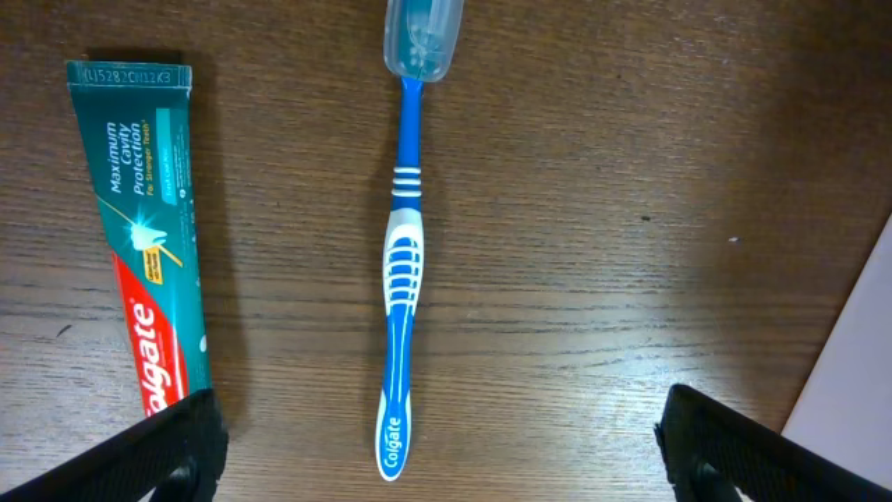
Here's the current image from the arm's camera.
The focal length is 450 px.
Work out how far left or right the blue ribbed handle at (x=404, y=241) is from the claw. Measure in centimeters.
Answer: Left by 1.3cm.
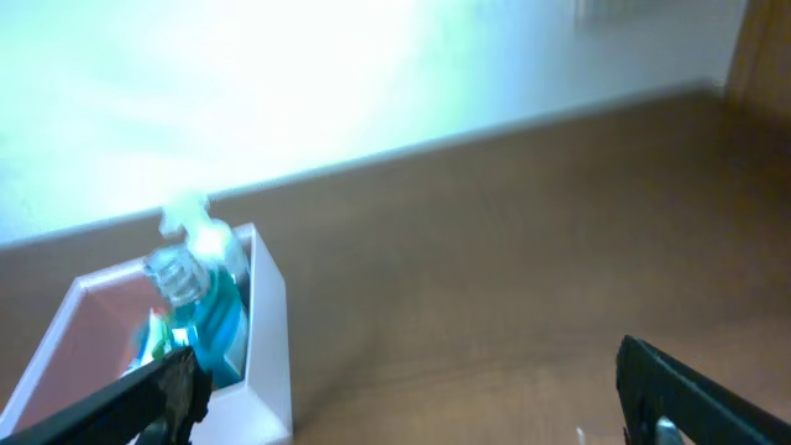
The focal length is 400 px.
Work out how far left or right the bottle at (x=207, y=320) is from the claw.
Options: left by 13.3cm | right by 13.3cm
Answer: left by 13.3cm
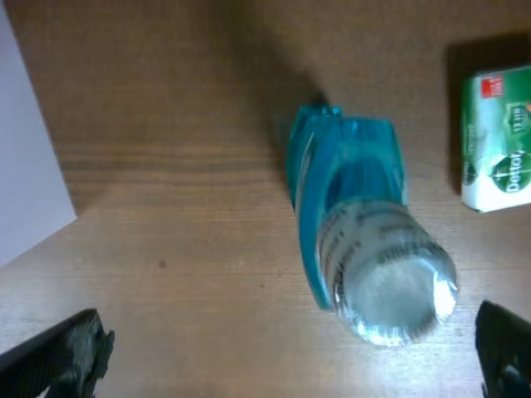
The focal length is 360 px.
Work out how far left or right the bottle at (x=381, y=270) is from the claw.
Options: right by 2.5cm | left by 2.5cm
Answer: right by 2.5cm
